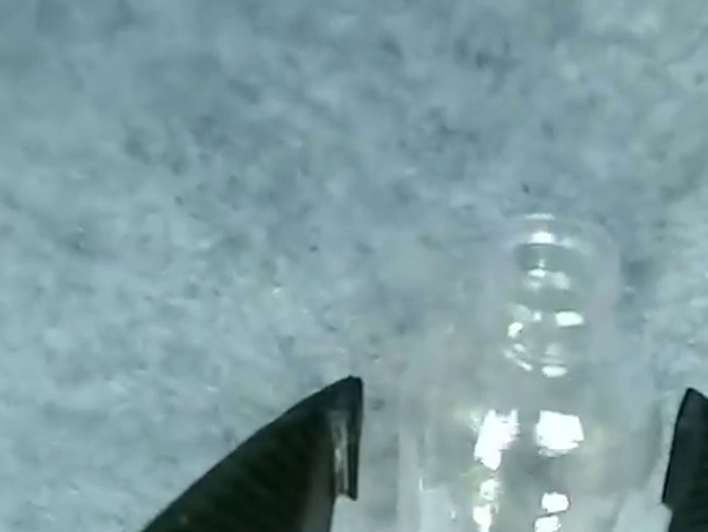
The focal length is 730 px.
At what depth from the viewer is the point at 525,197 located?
0.382ft

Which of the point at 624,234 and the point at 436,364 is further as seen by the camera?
the point at 436,364

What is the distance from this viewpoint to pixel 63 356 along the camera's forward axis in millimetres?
166

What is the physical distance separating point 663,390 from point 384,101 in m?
0.071

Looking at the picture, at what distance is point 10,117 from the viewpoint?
0.134 m

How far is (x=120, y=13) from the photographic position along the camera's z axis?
11.8cm

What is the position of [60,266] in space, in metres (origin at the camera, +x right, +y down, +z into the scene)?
(-0.057, 0.000, 0.151)

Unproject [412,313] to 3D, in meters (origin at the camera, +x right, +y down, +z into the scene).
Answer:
(0.011, 0.009, 0.135)

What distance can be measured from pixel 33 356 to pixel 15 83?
2.54 inches

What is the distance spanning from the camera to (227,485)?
0.097 metres

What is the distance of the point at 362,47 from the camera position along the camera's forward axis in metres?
0.110

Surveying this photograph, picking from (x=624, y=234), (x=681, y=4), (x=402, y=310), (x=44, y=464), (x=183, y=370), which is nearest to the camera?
(x=681, y=4)

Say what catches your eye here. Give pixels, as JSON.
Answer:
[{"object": "uncapped clear bottle", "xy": [524, 495]}]

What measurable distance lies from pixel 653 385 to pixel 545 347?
2.2 centimetres

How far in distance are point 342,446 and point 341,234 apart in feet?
0.122

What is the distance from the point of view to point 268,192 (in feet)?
0.422

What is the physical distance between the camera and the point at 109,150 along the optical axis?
13.2 centimetres

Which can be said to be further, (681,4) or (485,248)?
(485,248)
